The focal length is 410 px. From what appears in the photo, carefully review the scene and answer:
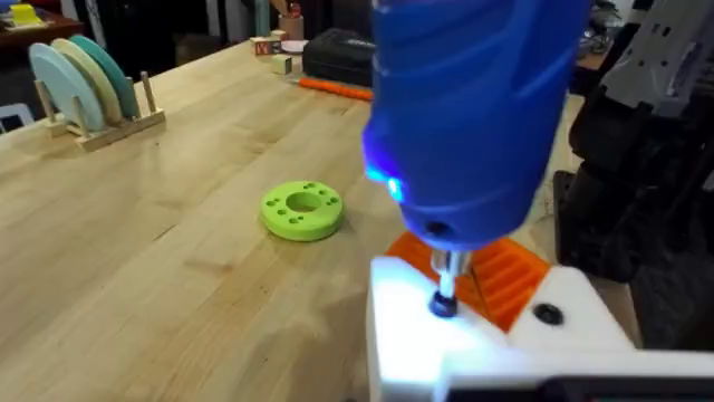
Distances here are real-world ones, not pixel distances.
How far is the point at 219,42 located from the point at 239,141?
1860mm

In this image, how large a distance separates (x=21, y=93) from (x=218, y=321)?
57.97 inches

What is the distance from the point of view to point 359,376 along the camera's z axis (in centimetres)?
30.3

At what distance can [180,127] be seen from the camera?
23.35 inches

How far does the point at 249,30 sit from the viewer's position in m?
2.363

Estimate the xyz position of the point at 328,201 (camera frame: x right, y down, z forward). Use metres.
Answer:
(-0.028, -0.004, 0.444)

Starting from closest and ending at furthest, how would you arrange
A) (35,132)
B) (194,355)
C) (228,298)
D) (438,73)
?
(438,73) → (194,355) → (228,298) → (35,132)

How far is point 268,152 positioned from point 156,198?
0.159 meters

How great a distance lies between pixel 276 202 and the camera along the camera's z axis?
437 millimetres

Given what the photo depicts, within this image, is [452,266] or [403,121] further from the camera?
[452,266]

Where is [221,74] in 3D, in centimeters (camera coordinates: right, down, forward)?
(-25.6, -25.3, 78.7)

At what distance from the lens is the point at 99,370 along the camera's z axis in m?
0.289

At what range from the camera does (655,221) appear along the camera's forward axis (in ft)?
1.280

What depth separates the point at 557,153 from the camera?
0.636 m

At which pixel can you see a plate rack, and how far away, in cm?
[107,137], 53.7 cm

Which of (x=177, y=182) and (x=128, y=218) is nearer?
(x=128, y=218)

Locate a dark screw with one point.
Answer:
[444, 304]

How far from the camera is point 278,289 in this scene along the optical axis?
36.4 centimetres

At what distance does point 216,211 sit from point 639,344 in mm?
424
